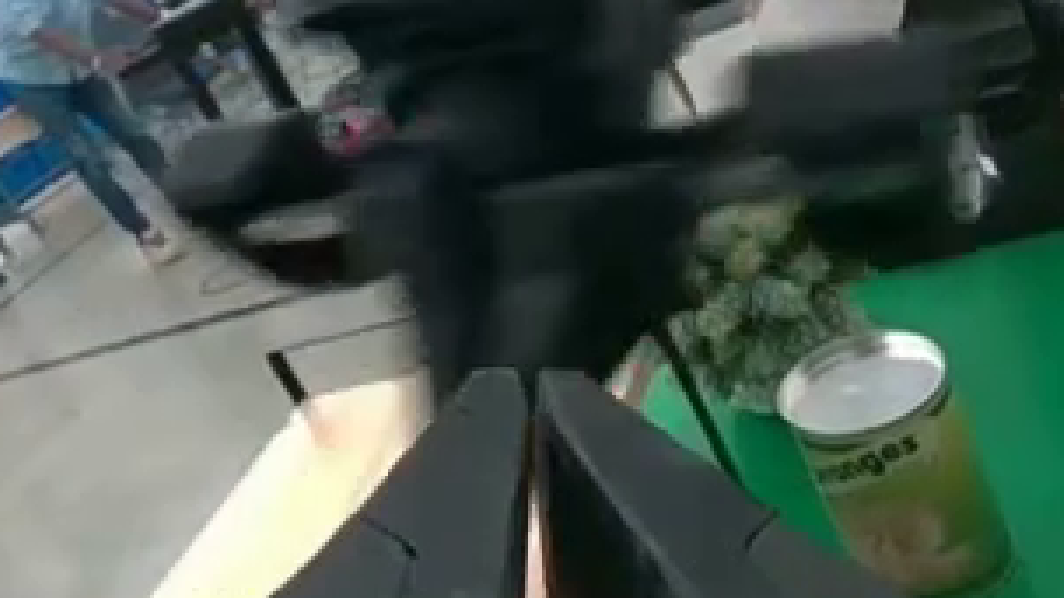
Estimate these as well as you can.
What's the actual width across the small can at pixel (873, 407)? Tell me briefly. That'd be about 5.9 cm.
In the real world, how long is the small can at pixel (873, 407)? Tell me briefly. Looks like 11.1 cm.
